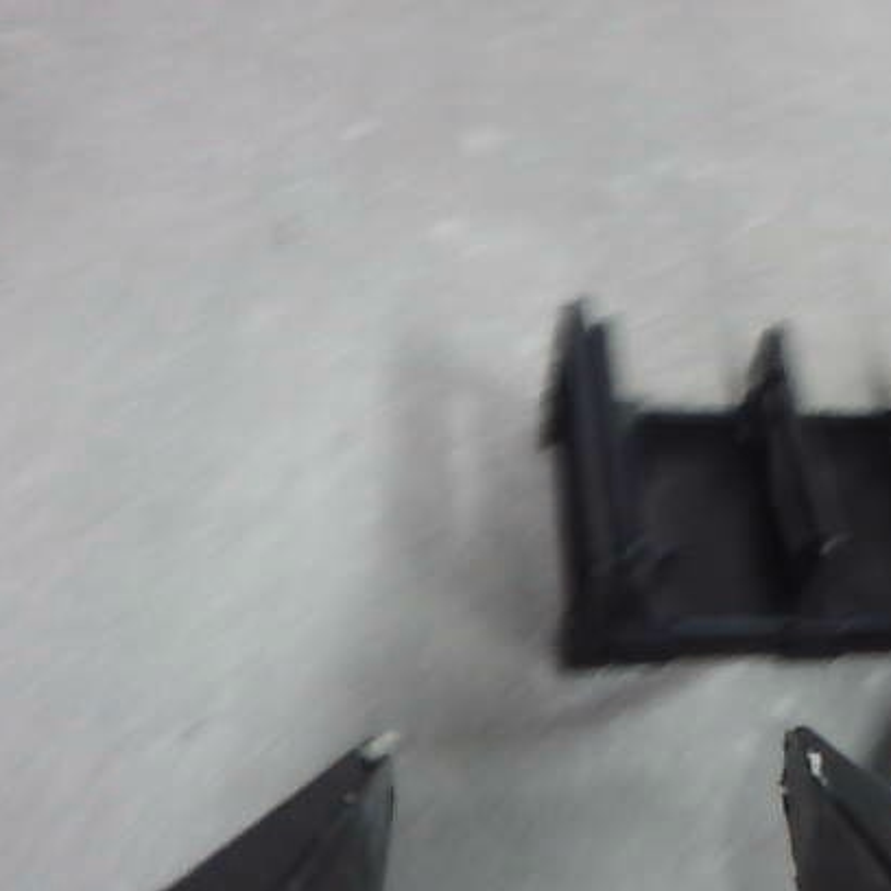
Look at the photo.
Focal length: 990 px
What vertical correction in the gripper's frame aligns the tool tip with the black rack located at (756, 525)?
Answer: Down 7.5 cm
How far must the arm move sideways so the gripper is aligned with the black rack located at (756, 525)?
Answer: Right 6.8 cm
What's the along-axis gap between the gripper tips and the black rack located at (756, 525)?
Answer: 28.5 cm
